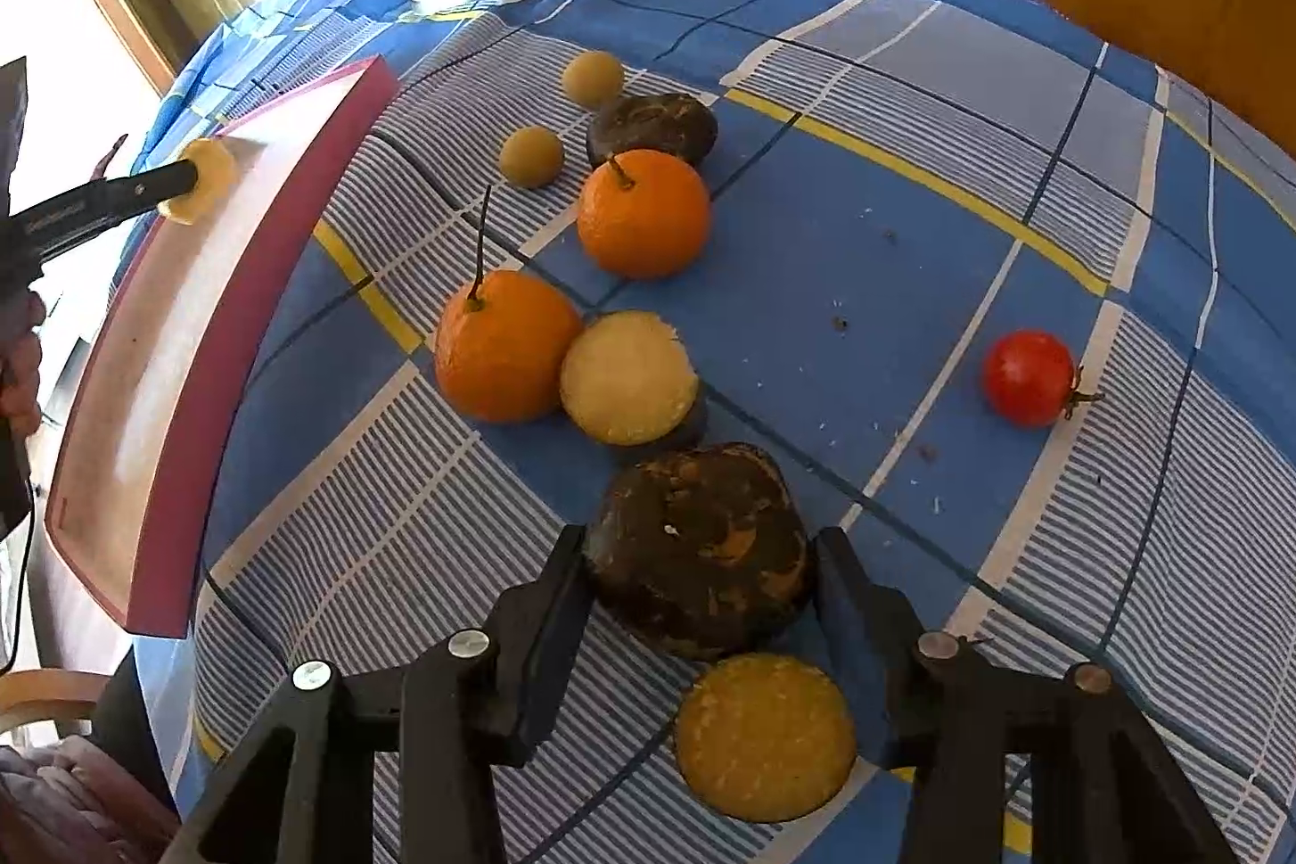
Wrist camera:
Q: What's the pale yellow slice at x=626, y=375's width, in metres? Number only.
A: 0.031
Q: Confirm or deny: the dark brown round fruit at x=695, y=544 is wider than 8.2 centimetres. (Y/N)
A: N
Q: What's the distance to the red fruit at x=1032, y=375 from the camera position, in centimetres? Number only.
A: 12.0
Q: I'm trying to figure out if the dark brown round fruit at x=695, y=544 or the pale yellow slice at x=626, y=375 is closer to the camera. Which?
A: dark brown round fruit
